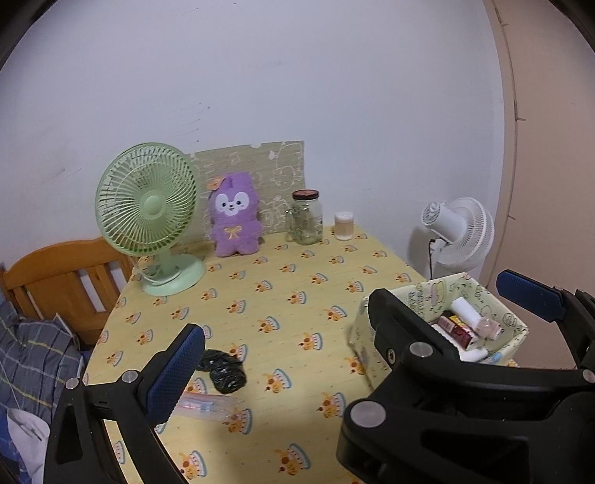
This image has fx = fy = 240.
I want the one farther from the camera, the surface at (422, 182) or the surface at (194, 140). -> the surface at (422, 182)
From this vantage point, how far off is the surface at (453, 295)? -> around 31.2 centimeters
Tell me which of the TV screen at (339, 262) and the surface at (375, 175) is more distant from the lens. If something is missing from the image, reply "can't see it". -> can't see it
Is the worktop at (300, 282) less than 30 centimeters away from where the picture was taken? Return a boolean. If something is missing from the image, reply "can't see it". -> false
